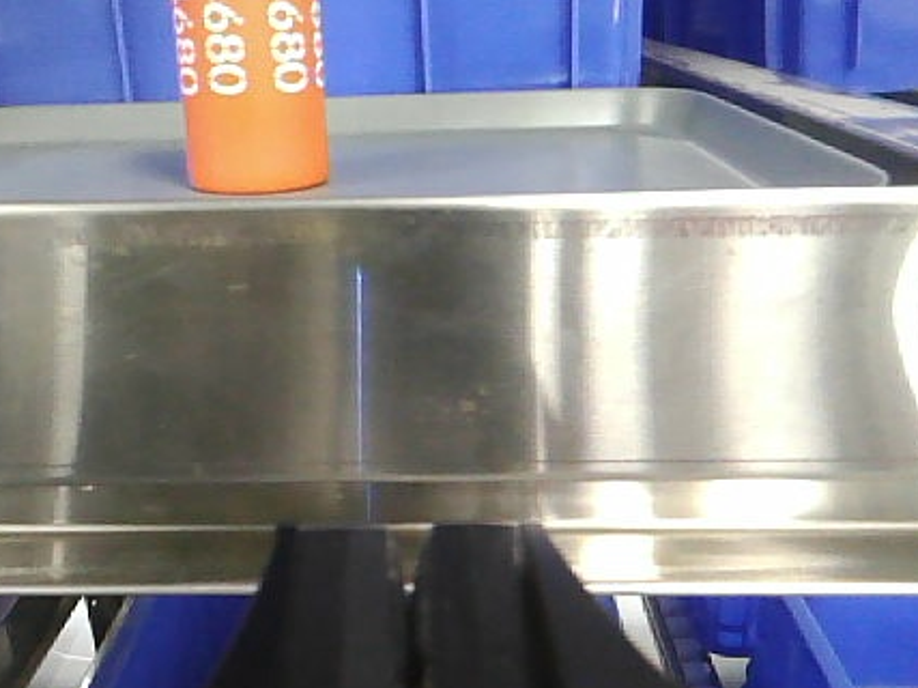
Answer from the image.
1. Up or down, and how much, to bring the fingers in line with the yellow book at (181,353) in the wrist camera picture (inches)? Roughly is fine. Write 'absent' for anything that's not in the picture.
absent
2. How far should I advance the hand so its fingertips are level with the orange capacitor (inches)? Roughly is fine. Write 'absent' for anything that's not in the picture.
9 in
